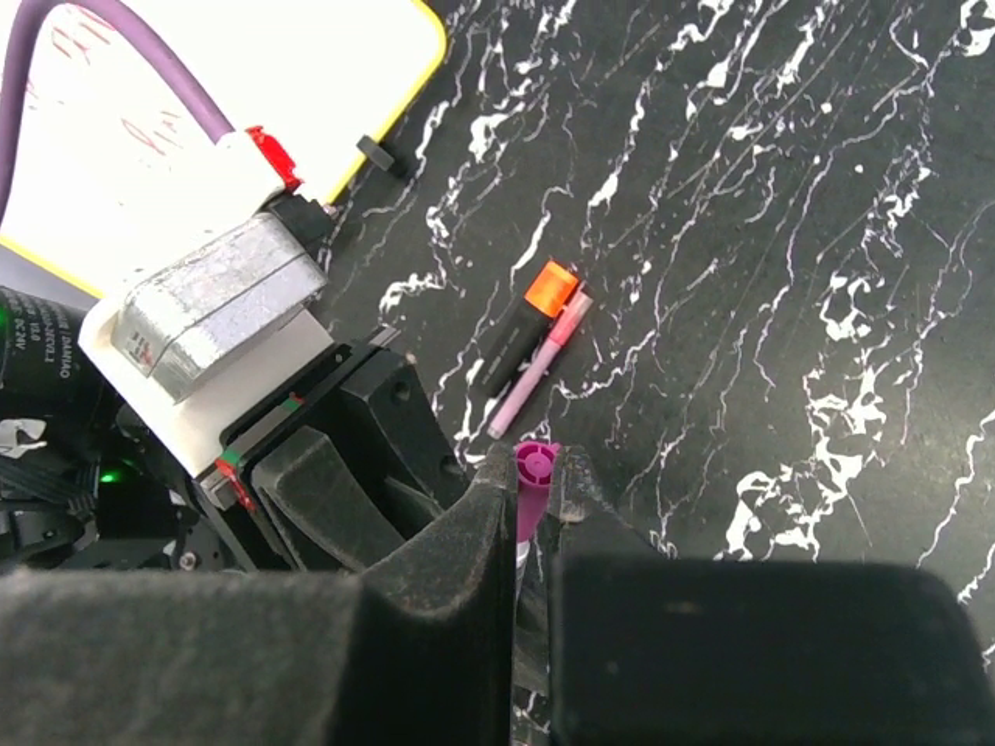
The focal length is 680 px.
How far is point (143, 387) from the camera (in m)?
0.170
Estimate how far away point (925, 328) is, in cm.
38.9
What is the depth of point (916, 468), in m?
0.379
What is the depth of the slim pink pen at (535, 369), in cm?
48.3
